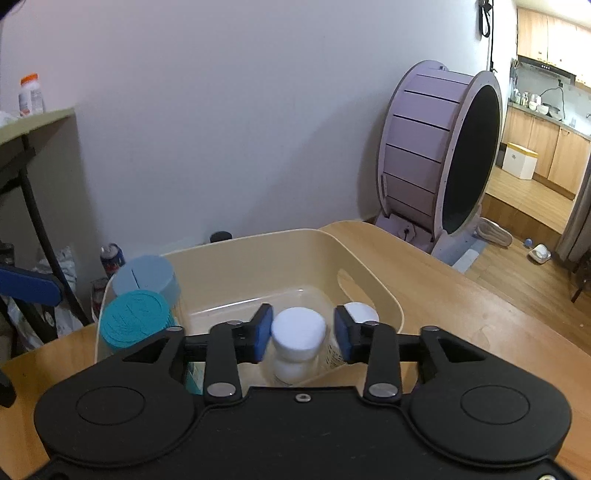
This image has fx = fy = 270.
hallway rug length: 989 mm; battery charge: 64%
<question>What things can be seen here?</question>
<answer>Gripper, plastic tub, capped containers, wooden table, round purple object, shoes, kitchen cabinets</answer>
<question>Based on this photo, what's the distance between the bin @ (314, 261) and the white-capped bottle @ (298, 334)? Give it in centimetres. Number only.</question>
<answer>12.8</answer>
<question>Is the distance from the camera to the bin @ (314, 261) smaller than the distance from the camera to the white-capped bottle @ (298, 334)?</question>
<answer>no</answer>
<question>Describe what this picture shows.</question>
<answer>A black two-fingered gripper is held over a cream plastic tub of capped containers on a wooden table, with a purple round object and a kitchen area behind it.</answer>
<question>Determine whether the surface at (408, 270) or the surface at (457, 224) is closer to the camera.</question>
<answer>surface at (408, 270)</answer>
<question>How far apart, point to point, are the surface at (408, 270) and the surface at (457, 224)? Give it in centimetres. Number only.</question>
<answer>114.1</answer>
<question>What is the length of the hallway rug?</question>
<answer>989 mm</answer>
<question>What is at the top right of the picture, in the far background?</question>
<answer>Wooden kitchen cabinets</answer>
